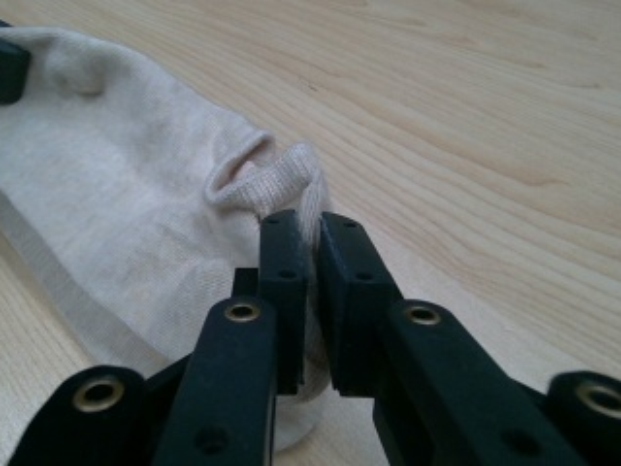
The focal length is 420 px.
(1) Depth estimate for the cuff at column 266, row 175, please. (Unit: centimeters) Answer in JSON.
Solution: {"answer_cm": 12.3}
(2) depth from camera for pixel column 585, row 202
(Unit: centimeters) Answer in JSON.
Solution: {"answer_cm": 20.2}
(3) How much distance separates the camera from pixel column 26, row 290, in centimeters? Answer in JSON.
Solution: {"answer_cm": 15.9}
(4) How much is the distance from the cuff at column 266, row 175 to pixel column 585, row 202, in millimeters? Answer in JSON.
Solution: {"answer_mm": 158}
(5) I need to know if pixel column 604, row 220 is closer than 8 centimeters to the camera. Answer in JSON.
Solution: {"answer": false}
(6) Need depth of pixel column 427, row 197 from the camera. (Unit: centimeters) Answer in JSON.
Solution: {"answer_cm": 20.0}
